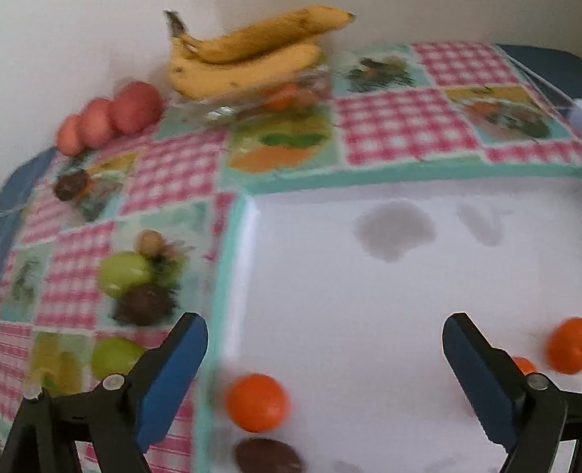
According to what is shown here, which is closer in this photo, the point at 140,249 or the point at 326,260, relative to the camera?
the point at 326,260

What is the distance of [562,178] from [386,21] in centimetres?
32.1

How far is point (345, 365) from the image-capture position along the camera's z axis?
0.593 ft

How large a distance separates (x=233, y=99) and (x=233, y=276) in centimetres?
18.3

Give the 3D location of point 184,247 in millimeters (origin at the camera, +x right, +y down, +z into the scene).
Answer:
(-94, 10, 269)

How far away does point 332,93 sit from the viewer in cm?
34.2

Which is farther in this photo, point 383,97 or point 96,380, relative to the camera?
point 383,97

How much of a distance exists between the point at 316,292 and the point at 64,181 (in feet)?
1.224

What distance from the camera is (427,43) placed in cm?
36.6

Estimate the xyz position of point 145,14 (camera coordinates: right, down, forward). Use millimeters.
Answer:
(-227, -324, 349)

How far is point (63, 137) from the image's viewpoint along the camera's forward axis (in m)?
0.415

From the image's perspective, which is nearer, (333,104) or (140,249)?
(140,249)

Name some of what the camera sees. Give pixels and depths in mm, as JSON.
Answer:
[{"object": "dark brown oval fruit", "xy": [270, 465], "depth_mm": 136}]

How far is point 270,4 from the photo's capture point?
34.8 cm

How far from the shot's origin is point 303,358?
189 mm

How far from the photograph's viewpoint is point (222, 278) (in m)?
0.208

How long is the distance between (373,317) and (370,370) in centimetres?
3.4

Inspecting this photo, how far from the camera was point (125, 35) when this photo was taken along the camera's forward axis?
0.373m
